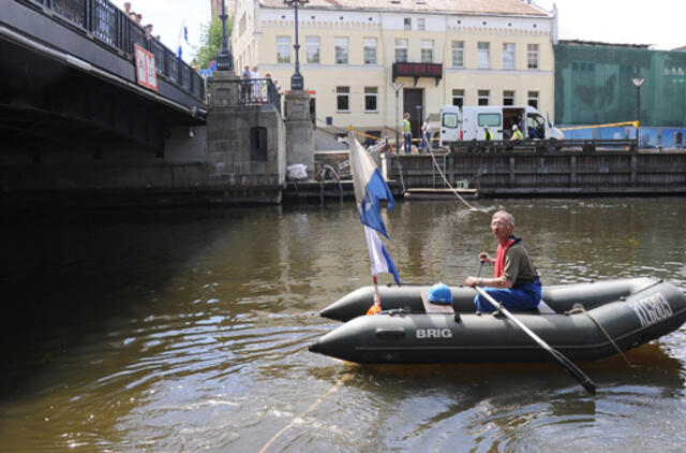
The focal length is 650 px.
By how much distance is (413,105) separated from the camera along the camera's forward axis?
44.2 metres

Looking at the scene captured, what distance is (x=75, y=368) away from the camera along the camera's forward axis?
702 centimetres

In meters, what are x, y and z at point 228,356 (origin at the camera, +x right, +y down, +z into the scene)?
(-1.29, 1.47, 7.33)

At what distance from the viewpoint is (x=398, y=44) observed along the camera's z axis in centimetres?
4347

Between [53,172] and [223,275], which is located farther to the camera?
[53,172]

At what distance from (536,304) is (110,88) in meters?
11.2

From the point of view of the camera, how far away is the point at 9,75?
11375mm

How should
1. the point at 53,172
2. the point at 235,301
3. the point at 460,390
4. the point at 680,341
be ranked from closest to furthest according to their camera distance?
the point at 460,390
the point at 680,341
the point at 235,301
the point at 53,172

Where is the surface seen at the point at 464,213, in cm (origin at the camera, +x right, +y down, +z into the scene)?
(433, -48, 2305)

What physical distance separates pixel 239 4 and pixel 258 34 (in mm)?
11258

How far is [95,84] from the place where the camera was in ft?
46.1

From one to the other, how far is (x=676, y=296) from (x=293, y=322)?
466 cm

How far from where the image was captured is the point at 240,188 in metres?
25.5

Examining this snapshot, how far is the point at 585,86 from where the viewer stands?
4609 cm

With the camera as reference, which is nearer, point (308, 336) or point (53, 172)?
point (308, 336)

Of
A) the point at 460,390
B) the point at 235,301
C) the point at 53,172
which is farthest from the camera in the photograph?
the point at 53,172

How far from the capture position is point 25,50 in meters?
9.31

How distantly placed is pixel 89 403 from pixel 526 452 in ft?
13.0

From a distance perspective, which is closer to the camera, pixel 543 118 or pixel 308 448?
pixel 308 448

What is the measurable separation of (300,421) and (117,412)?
169 cm

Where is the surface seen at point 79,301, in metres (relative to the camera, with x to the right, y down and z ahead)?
(-4.13, 1.17, 10.17)

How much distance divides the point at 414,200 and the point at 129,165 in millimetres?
11844

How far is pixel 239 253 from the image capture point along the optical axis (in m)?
14.3
